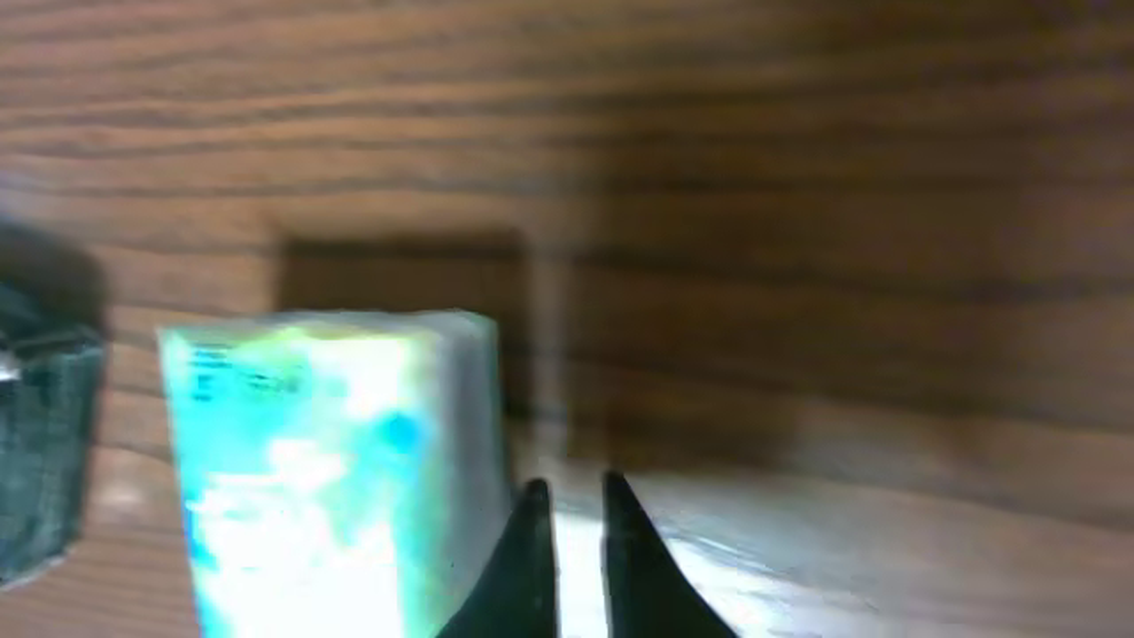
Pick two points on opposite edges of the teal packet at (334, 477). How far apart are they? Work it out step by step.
Real size ~ 5.2 cm
Edge pixels: (182, 494), (504, 460)
Size in pixels = sqrt((504 - 182)**2 + (494 - 460)**2) = 324 px
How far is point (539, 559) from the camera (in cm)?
7.1
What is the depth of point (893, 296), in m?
0.091
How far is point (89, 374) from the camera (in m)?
0.129
